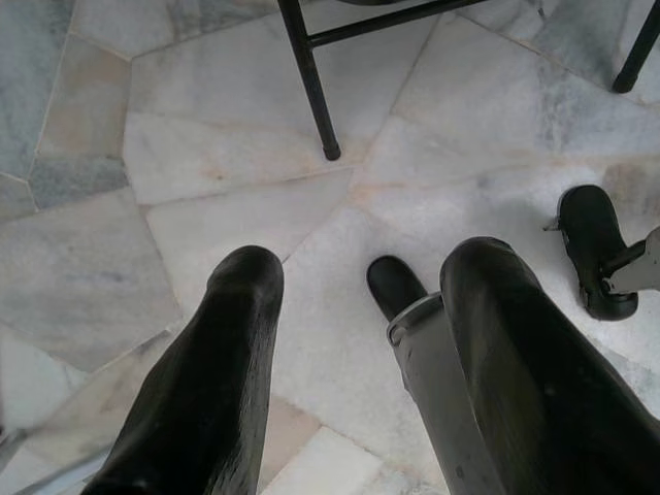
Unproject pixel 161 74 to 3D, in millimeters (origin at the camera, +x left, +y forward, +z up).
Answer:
(258, 631, 267)

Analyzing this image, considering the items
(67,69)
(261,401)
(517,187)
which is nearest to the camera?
(261,401)

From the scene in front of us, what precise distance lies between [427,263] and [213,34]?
47.6 cm

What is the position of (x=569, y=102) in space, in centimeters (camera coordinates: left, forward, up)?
(-35.0, 57.2, 20.5)

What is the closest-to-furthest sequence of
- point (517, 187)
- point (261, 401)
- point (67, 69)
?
point (261, 401) < point (517, 187) < point (67, 69)

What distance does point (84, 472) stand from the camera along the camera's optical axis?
0.480 m

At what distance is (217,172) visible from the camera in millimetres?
627

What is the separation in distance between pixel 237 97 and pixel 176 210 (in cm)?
19.9

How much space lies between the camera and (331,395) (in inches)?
24.19

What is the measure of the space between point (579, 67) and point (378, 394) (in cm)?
55.6

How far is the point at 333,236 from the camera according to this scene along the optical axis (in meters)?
0.611

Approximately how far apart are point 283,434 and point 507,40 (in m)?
0.678

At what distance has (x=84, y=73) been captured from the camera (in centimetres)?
64.2

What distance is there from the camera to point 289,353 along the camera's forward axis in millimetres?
621

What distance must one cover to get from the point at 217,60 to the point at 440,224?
1.383 feet

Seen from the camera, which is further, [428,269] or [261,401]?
[428,269]

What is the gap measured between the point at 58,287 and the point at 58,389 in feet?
0.560

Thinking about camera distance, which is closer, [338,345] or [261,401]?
[261,401]

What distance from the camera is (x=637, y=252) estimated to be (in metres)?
0.462

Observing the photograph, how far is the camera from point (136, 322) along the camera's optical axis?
645 mm

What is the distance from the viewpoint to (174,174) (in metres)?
0.634

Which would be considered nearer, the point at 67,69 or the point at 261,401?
the point at 261,401

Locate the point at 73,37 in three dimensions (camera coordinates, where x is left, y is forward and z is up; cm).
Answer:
(40.3, 64.2, 33.2)
